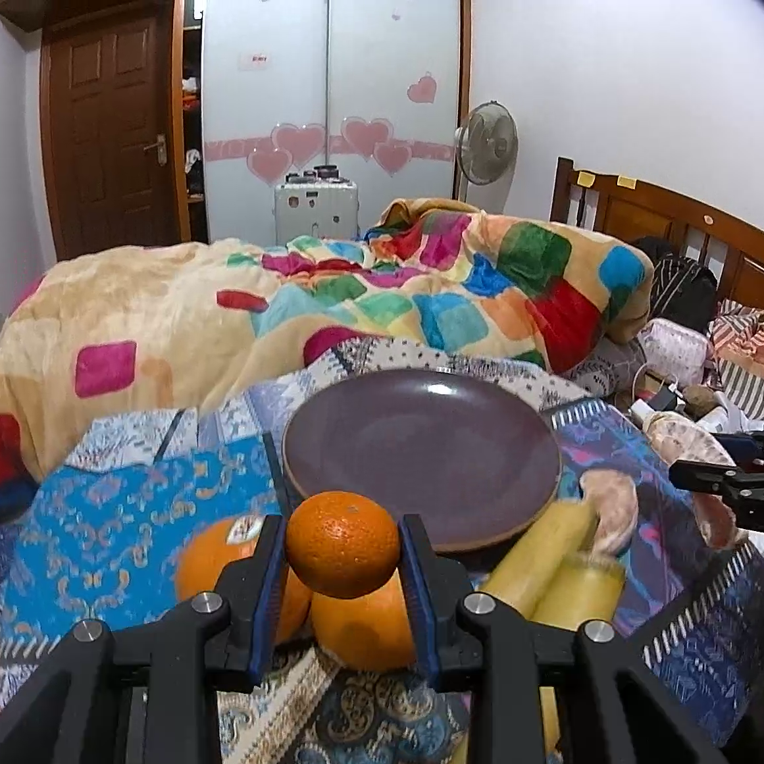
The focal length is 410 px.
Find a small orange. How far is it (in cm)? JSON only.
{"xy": [341, 541], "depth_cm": 10.0}
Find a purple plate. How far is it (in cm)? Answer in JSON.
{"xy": [451, 449], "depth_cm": 28.6}
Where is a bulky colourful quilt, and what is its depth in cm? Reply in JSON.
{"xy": [126, 328], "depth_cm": 50.6}
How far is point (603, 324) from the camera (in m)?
0.582
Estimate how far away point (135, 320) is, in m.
0.523
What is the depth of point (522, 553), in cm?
17.7
